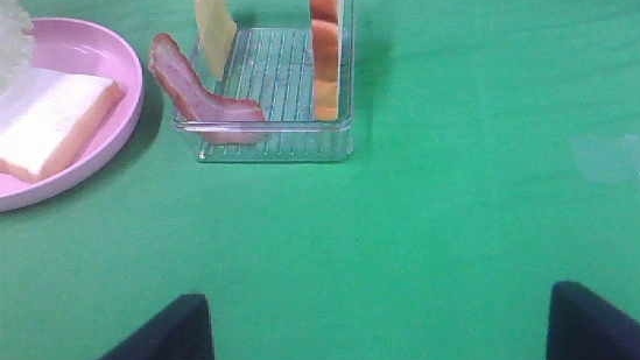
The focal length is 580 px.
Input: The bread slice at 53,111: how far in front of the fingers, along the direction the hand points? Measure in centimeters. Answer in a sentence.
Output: For the fingertips to be even with the bread slice at 53,111, the arm must advance 35.2 cm.
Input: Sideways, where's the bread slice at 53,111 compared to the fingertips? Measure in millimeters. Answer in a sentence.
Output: The side offset from the fingertips to the bread slice at 53,111 works out to 243 mm left.
